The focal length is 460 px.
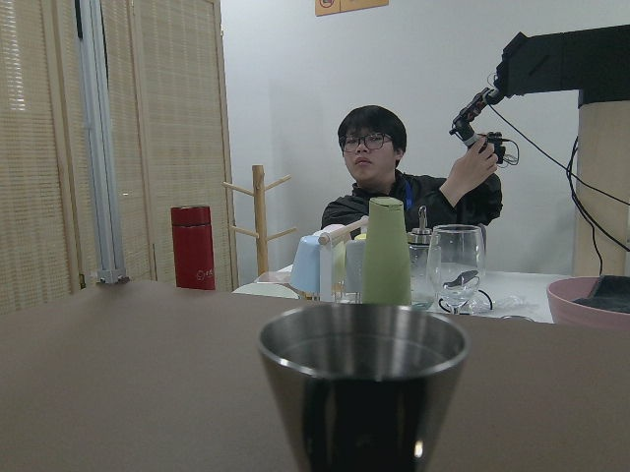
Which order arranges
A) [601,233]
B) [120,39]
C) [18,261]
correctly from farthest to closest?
[120,39] > [18,261] > [601,233]

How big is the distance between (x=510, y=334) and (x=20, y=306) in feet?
3.677

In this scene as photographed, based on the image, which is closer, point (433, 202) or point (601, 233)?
point (601, 233)

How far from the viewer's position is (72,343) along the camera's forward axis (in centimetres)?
49.7

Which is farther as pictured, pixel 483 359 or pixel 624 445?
pixel 483 359

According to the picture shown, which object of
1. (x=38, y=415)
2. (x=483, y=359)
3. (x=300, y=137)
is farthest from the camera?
(x=300, y=137)

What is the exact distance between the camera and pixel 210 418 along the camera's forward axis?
1.118 feet

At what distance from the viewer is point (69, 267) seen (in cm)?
120.3

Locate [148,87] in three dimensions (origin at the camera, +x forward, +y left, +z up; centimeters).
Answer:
(157.2, 57.5, 52.2)

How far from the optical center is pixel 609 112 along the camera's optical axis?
0.951 meters

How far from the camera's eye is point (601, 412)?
32.8 centimetres

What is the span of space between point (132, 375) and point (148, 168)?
1298 mm

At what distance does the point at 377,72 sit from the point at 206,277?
6.402 feet

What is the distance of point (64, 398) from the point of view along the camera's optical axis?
377 millimetres

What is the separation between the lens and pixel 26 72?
108.9 cm

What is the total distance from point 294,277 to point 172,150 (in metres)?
1.093

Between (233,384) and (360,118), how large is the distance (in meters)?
0.989

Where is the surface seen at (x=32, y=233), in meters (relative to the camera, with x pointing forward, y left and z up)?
(1.126, 0.697, 0.013)

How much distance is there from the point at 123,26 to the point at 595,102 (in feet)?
4.514

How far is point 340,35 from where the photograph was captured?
8.002 ft

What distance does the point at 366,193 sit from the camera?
1337 millimetres

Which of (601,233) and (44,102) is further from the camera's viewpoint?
(44,102)

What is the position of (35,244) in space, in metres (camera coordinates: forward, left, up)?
(1.132, 0.693, -0.014)
